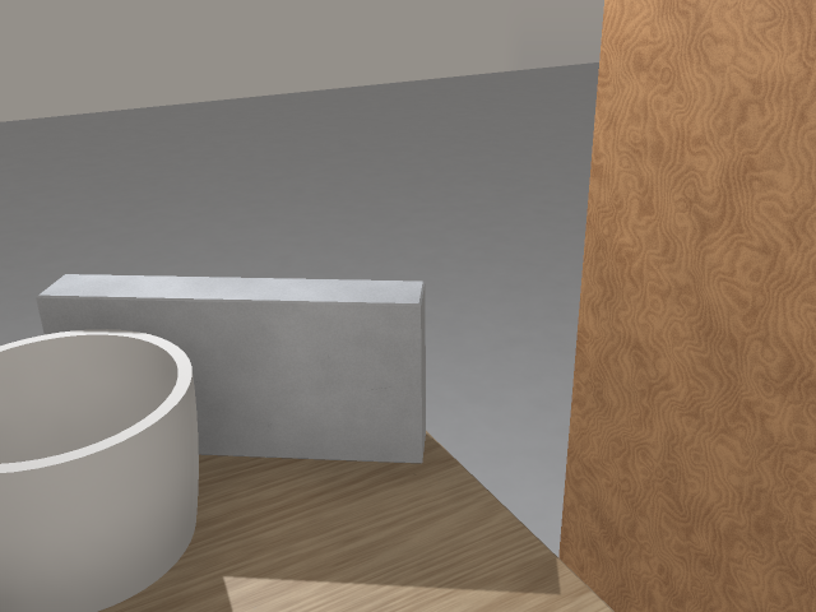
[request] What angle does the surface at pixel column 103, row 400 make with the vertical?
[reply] 5°.
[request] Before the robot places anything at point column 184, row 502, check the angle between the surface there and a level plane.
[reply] 83°.
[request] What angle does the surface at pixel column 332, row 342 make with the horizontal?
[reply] 90°.
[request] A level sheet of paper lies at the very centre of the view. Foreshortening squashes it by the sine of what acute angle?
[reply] 24°.
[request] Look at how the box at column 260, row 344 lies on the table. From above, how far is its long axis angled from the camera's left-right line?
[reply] 5°.
